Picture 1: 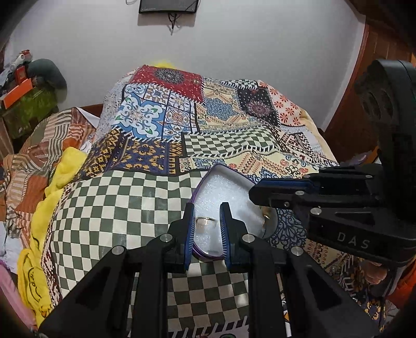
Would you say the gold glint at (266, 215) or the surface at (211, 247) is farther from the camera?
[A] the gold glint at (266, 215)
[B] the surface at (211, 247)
A
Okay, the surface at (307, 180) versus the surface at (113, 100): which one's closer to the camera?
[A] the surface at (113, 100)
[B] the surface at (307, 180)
B
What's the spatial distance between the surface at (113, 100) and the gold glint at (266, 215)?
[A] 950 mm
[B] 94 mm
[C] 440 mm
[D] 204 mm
C
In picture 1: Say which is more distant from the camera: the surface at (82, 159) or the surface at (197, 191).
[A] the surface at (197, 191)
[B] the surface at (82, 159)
B
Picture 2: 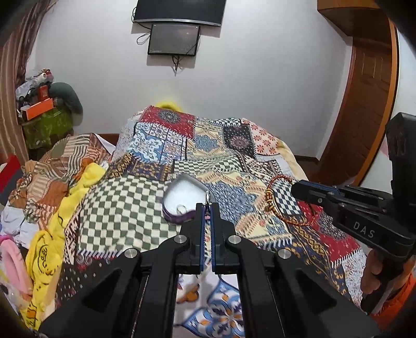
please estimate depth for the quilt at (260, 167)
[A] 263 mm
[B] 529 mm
B
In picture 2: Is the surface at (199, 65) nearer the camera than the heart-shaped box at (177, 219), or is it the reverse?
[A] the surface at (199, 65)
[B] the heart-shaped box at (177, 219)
B
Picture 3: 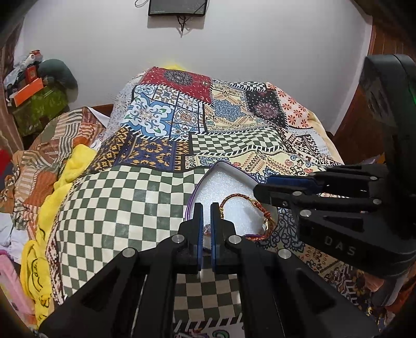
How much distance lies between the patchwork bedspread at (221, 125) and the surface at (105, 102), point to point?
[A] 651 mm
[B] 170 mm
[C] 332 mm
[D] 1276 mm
D
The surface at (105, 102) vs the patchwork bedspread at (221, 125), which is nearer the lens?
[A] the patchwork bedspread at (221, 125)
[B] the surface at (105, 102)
A
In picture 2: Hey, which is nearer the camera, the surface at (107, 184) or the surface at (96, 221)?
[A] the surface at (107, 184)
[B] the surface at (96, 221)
B
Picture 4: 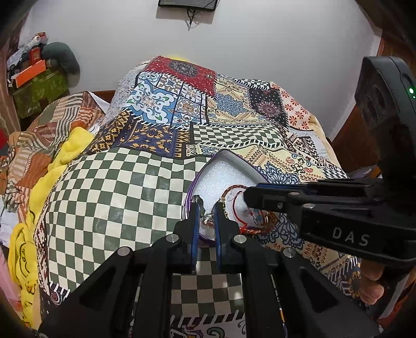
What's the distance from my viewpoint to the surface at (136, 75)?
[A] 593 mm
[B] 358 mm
B
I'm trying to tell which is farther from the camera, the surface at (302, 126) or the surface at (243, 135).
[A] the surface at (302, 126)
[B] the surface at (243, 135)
A
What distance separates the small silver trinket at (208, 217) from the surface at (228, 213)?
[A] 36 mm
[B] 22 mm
B
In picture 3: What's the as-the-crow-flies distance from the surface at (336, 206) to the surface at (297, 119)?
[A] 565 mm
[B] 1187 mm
A
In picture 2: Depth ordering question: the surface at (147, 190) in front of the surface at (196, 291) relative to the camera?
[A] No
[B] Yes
A
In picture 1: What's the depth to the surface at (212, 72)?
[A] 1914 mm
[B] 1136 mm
B
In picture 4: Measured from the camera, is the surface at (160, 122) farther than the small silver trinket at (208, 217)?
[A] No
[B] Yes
B
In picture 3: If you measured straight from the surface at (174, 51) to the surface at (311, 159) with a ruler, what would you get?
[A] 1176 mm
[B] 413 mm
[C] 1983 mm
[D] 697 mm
A
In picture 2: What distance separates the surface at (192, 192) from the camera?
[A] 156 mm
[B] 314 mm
B
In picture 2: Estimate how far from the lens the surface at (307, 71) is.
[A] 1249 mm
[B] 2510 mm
A
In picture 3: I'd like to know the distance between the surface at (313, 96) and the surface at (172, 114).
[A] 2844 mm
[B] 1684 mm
B
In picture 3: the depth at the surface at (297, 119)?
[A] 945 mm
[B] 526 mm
B
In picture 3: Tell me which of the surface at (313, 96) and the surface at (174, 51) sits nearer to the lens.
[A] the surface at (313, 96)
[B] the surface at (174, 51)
B
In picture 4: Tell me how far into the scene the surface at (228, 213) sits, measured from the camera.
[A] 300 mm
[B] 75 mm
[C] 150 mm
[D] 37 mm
C
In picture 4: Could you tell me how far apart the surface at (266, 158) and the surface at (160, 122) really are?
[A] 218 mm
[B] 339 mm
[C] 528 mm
A
